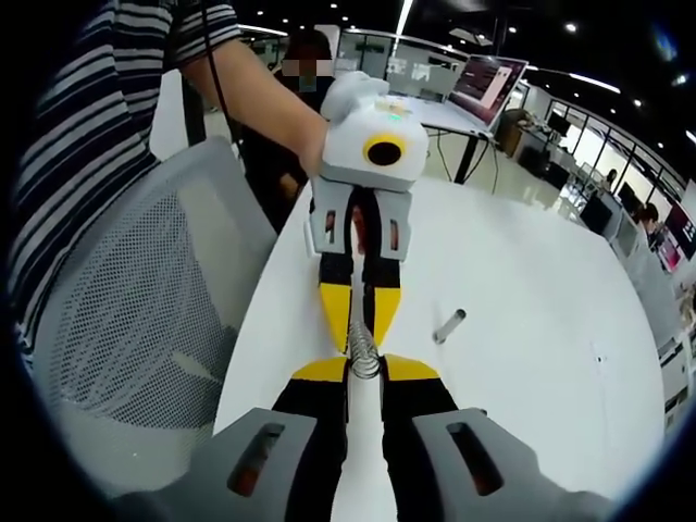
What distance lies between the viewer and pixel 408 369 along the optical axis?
9.1 cm

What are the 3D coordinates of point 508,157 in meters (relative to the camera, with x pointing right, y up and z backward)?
(3.167, 2.104, -3.758)

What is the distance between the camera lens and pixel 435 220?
0.409 meters

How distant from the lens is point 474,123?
491mm

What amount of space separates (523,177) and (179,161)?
4.575 m

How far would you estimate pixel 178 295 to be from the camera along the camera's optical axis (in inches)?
7.03

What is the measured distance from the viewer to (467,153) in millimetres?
700

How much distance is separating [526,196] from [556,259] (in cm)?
311.7

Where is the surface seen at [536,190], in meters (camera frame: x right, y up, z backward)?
(3.017, 1.119, -2.906)

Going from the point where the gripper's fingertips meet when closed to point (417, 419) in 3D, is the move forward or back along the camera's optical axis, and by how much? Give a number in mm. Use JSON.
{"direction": "back", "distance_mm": 72}

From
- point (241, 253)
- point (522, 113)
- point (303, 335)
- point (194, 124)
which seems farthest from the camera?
point (522, 113)

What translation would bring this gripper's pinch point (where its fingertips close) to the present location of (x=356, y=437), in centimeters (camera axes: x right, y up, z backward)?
(-0.5, -10.2, -3.6)

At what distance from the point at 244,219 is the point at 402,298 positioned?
0.749ft

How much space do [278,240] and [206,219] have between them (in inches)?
4.87

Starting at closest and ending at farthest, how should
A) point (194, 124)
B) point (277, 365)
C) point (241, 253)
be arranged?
1. point (277, 365)
2. point (241, 253)
3. point (194, 124)

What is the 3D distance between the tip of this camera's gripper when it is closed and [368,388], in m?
0.099

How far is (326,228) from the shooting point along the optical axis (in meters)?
0.169

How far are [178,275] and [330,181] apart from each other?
0.580 ft

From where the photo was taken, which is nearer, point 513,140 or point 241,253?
point 241,253

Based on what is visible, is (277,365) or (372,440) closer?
(372,440)

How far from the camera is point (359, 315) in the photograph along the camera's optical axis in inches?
10.06

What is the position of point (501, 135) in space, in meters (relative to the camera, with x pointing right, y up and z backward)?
(3.050, 2.578, -3.676)

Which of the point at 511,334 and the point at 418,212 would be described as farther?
the point at 418,212

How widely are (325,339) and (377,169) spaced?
17.5cm

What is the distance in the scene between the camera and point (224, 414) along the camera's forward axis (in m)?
0.154

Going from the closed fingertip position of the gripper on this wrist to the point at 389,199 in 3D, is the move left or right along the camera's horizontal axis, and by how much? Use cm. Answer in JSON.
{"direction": "right", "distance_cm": 2.2}

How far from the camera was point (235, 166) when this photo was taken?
24.8 centimetres
